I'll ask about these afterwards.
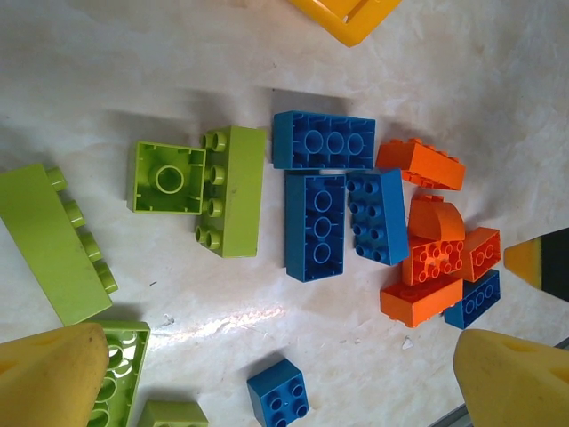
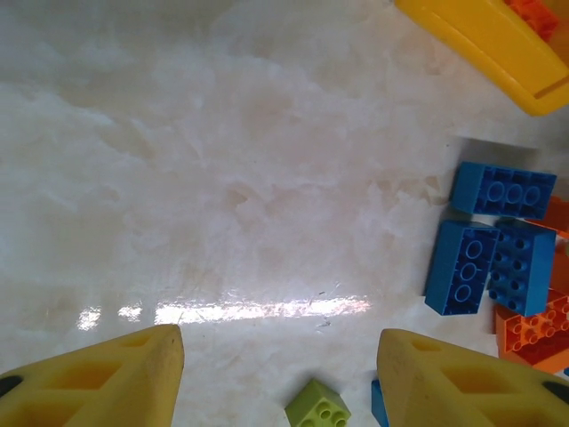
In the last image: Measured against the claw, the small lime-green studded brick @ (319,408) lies right.
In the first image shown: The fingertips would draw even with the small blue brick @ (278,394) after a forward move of 8 cm.
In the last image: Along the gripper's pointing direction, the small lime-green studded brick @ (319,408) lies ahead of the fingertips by 8 cm.
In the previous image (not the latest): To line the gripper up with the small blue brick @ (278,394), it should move 0 cm to the left and 12 cm down.
